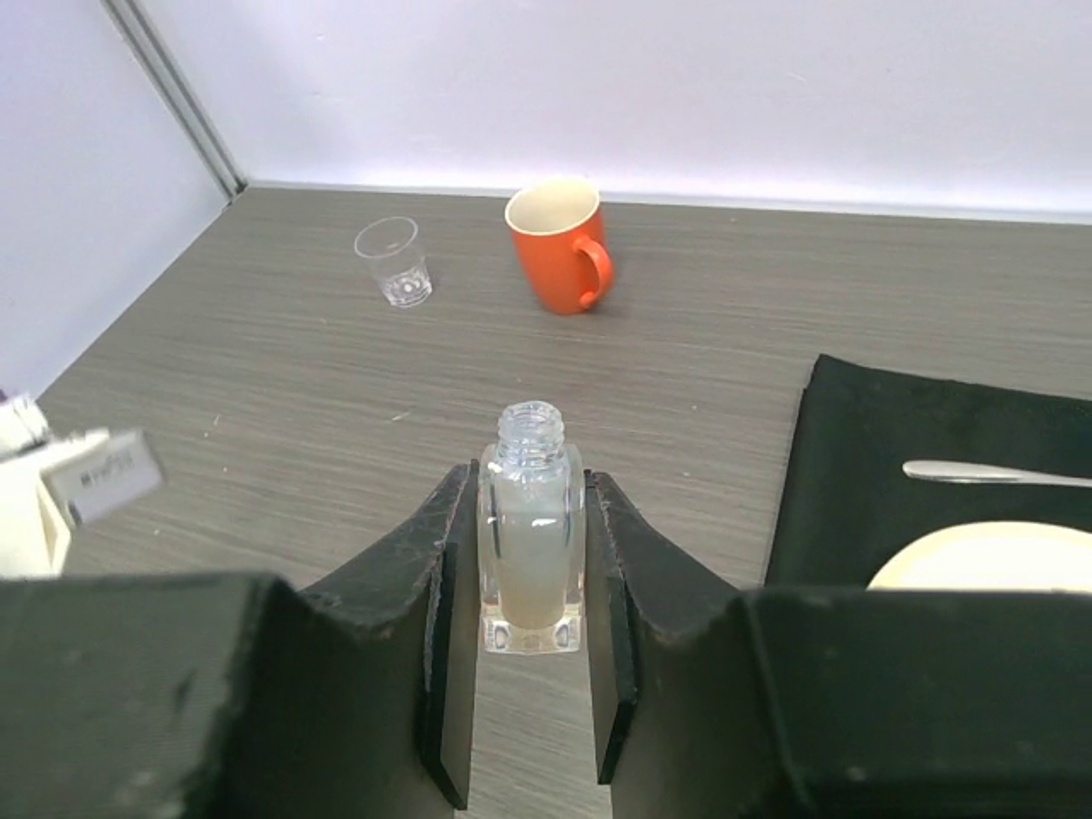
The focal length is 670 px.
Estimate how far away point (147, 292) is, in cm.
79.5
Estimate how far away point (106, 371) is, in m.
0.71
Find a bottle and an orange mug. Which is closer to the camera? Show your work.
Bottle: pixel (533, 473), depth: about 12.5 cm
Orange mug: pixel (577, 273), depth: about 57.9 cm
Compare the depths: 12.5 < 57.9
Answer: bottle
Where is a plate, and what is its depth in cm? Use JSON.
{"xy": [999, 555], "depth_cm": 40.1}
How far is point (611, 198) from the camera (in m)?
0.76
